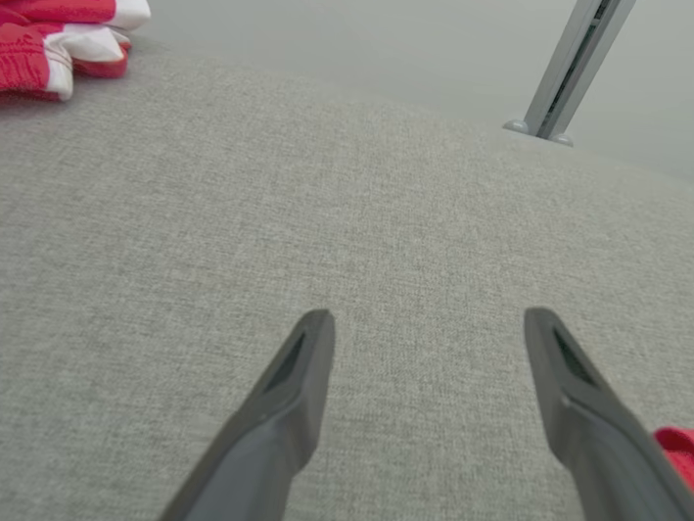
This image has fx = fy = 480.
depth check: point column 455, row 448 vs point column 542, row 117, which is farther
Use a full sentence. Between point column 455, row 448 and point column 542, row 117, the object deeper in the scene is point column 542, row 117.
Looking at this photo, what's the depth of point column 624, row 203? Use a full sentence. The distance between the lens and point column 624, row 203 is 28.5 centimeters.
How far would I have to move to get from point column 455, row 448 to point column 542, row 117 in a straight line? Use a full sentence. The distance from point column 455, row 448 to point column 542, row 117 is 63.9 centimeters.
If you measured straight from point column 298, row 276 to point column 347, row 96 with a ruler, what would you get? Use a full sentence. In the real scene, point column 298, row 276 and point column 347, row 96 are separated by 19.2 centimeters, point to point.
Which of the two, point column 298, row 276 or point column 347, row 96, is further from the camera? Use a full sentence. Comparing point column 298, row 276 with point column 347, row 96, the object at greater depth is point column 347, row 96.
Range to point column 646, row 22? Use a full sentence. Point column 646, row 22 has a depth from the camera of 55.2 centimeters.
How far from the camera would you say point column 313, row 417 is? Tell me briefly. The camera depth at point column 313, row 417 is 8.9 centimeters.
